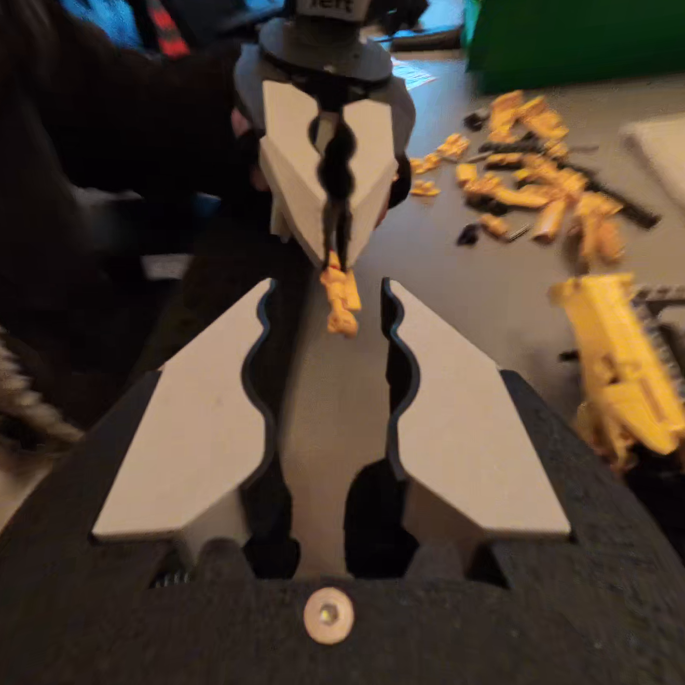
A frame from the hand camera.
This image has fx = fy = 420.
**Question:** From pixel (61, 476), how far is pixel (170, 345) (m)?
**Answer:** ~0.204 m

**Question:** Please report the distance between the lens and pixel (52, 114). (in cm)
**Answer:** ~30.1 cm

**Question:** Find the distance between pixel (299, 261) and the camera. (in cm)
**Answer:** ~30.5 cm

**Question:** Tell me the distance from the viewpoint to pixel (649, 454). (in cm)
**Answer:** ~18.5 cm

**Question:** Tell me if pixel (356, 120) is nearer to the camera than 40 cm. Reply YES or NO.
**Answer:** YES

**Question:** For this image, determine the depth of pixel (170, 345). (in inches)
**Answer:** ~10.4 in

